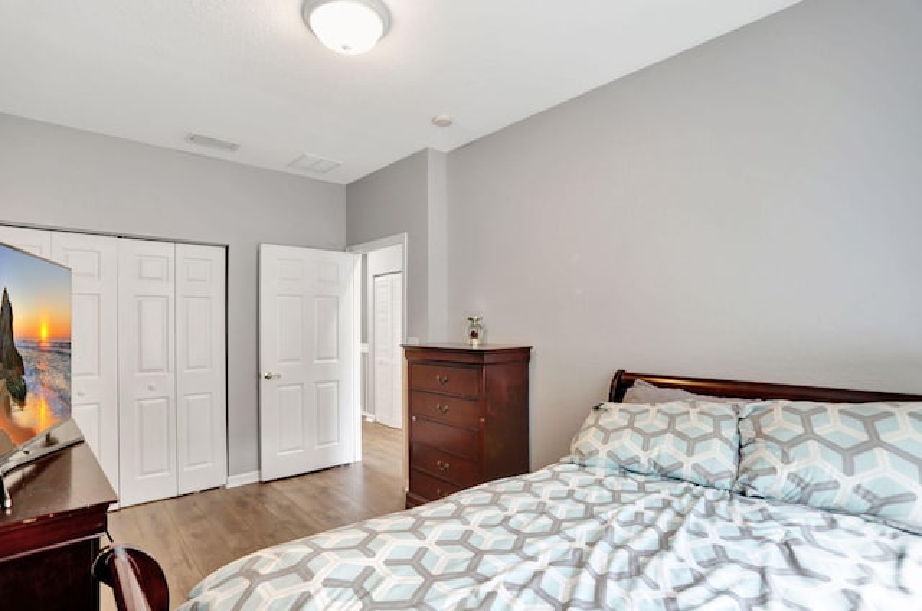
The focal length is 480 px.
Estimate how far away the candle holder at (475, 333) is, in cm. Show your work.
Edge pixels: (475, 315), (476, 347)
Real size ≈ 22.9 cm
Apparent size = √((476 − 475)² + (347 − 315)²) = 32 px
Distance from the camera = focal length × real size ÷ apparent size = 480 × 22.9 ÷ 32 = 343.5 cm
